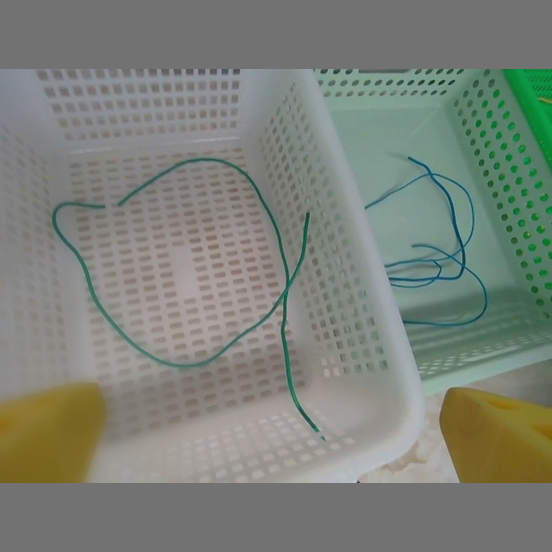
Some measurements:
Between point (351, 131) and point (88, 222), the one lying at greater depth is point (351, 131).
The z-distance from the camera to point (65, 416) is 8 cm.
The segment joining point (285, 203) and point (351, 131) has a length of 16 cm.
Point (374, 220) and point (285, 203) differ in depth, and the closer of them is point (285, 203).
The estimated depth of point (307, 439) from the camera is 23 cm.
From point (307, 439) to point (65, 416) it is 18 cm.
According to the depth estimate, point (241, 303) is 32 cm from the camera.
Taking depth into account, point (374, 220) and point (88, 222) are 29 cm apart.
